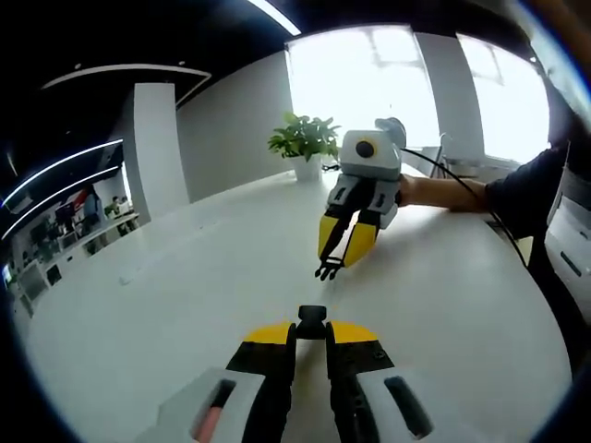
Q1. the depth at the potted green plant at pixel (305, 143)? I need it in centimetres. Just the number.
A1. 84.6

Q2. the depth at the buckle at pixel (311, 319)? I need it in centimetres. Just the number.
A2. 12.9

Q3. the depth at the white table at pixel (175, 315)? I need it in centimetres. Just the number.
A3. 16.9

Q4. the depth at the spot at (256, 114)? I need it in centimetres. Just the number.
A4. 216.1

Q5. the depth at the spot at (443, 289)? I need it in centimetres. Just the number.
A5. 15.0

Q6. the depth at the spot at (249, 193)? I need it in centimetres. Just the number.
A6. 87.0

